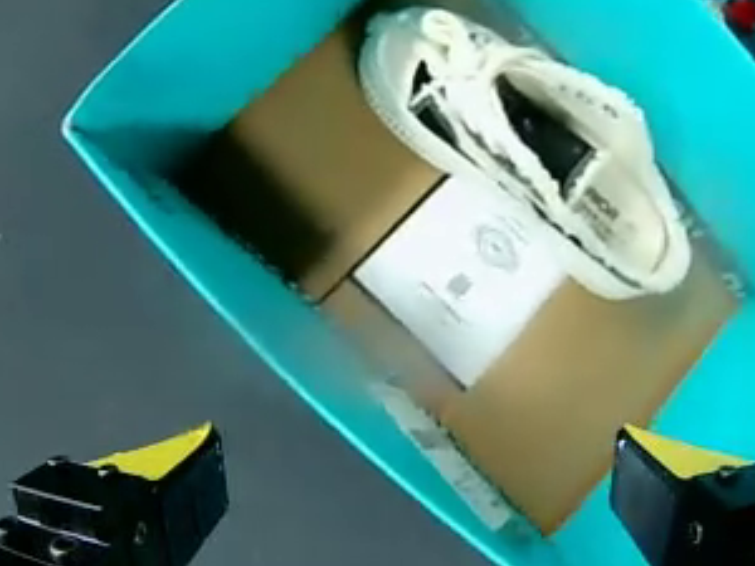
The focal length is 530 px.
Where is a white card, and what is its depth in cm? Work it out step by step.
Position in the image: (469, 267)
Endpoints: (408, 221), (519, 331)
Size in pixels = √((519 − 408)² + (331 − 221)²) = 156 px
Actual size ≈ 11.1 cm
Distance = focal length × actual size / size in pixels = 530 × 11.1 / 156 = 37.7 cm
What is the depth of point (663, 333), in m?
0.38
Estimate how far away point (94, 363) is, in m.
0.33
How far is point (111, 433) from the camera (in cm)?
32.9
